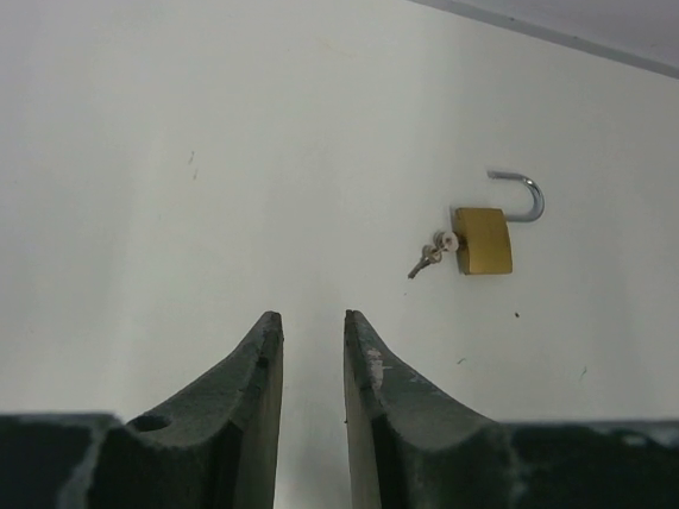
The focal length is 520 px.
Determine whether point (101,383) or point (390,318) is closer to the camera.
point (101,383)
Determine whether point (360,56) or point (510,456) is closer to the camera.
point (510,456)
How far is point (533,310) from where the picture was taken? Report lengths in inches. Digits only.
20.6
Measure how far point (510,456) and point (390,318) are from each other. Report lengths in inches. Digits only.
17.5
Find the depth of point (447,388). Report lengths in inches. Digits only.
18.6
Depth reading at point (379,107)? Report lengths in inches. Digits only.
20.9
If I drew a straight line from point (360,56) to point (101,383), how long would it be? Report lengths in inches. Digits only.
15.8
